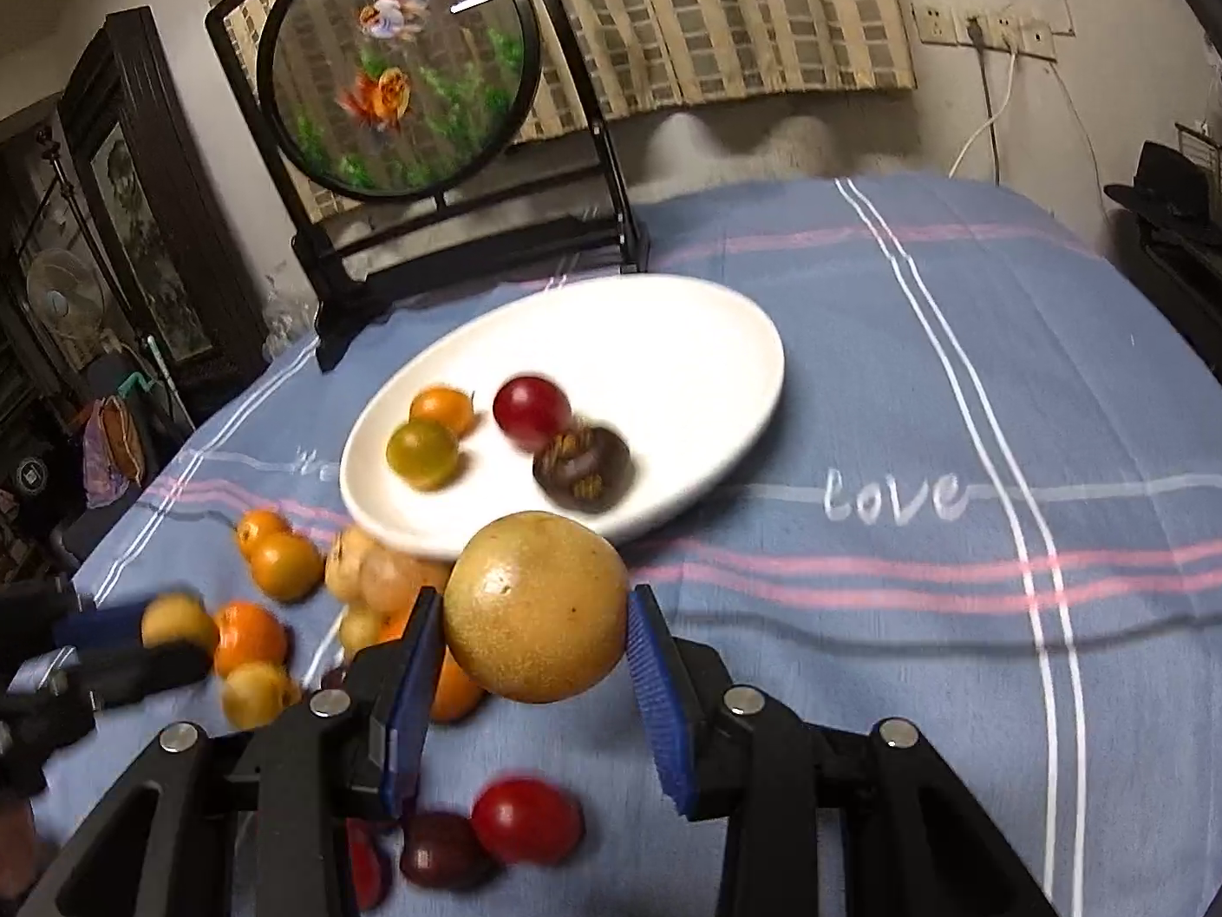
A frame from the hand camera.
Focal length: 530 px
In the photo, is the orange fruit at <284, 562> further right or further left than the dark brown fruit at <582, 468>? left
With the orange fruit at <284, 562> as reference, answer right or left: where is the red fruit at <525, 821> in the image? right
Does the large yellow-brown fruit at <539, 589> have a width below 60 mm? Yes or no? yes
